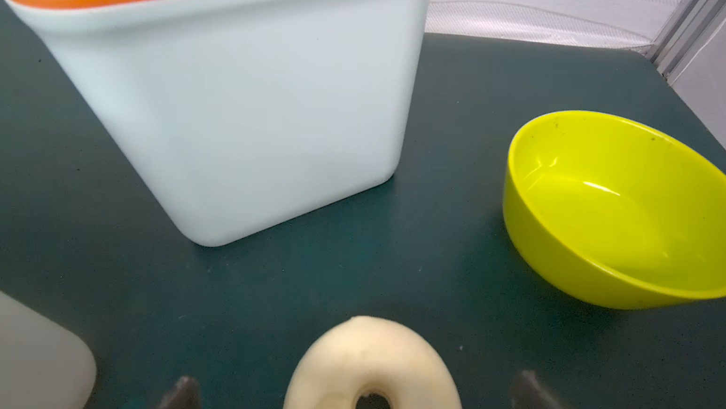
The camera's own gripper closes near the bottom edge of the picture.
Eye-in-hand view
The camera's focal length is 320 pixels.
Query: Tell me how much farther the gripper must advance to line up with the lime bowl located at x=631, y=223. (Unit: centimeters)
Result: 11.1cm.
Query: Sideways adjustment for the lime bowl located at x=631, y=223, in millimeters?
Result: Right 172mm.
